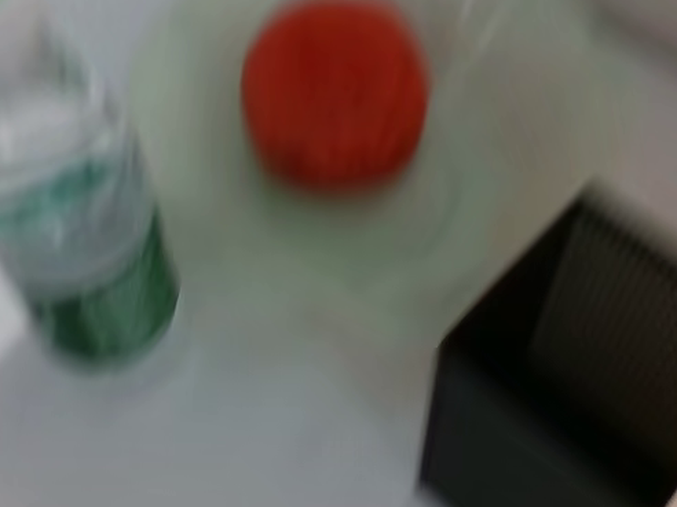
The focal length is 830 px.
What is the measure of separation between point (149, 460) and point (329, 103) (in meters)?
0.16

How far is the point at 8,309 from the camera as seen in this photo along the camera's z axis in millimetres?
368

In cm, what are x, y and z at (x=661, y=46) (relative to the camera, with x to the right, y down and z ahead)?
(16.6, -10.7, 43.6)

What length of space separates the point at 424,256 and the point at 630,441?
0.11 metres

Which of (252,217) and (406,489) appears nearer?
(406,489)

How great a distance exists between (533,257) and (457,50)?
181 mm

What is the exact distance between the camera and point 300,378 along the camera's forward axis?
0.35m

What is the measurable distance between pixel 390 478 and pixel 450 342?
111 millimetres

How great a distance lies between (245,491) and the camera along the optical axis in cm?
32.4

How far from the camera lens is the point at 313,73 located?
35.7 cm

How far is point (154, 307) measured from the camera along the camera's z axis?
315mm

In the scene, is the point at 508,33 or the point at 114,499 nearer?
the point at 114,499

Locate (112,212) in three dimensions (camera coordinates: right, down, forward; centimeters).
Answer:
(-7.3, -1.3, 26.7)

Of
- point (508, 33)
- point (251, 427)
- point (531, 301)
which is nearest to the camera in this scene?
point (531, 301)

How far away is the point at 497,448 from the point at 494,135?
192 millimetres

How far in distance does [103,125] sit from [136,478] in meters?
0.15

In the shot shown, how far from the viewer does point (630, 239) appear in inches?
10.12

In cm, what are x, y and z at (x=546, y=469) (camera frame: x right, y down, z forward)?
(5.8, 6.0, 23.5)

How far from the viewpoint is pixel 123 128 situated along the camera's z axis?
26.6cm

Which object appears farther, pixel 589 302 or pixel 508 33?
pixel 508 33

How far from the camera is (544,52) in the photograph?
0.39 m

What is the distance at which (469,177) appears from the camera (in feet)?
1.30

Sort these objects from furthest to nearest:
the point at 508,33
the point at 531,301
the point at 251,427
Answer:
the point at 508,33 > the point at 251,427 > the point at 531,301
